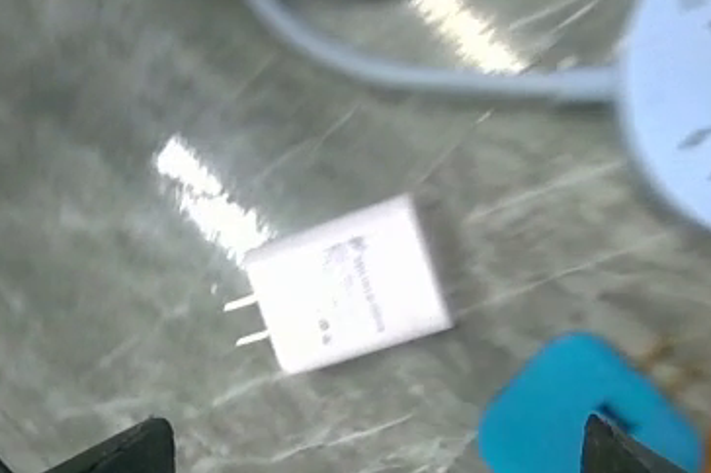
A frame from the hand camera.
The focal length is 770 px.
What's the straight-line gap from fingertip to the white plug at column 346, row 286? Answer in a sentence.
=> The gap is 4.1 in.
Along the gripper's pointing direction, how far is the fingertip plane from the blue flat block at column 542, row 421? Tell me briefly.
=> About 2.5 in along the axis.
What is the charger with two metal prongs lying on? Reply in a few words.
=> A shiny grey surface
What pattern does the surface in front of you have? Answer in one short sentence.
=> It has a grey marbled pattern with pale streaks.
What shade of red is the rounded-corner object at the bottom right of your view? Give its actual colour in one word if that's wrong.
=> Blue
